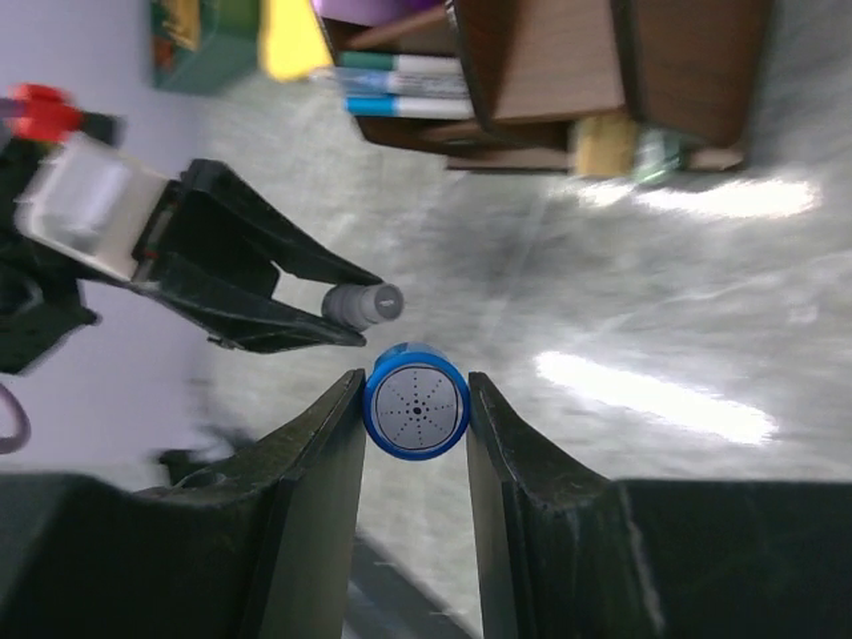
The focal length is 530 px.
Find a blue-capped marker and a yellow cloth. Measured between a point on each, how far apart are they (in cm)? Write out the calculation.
Blue-capped marker: at (416, 393), depth: about 12.4 cm
Yellow cloth: at (294, 49), depth: about 50.5 cm
Offset across the image: about 30.7 cm
Depth offset = 50.5 - 12.4 = 38.1 cm
Total distance = sqrt(offset across the image^2 + depth offset^2) = sqrt(30.7^2 + 38.1^2) = 48.9 cm
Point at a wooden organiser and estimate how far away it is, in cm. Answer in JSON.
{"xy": [549, 65], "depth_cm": 21.1}
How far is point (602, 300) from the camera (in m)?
0.30
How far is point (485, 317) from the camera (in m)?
0.37
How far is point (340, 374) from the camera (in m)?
0.54
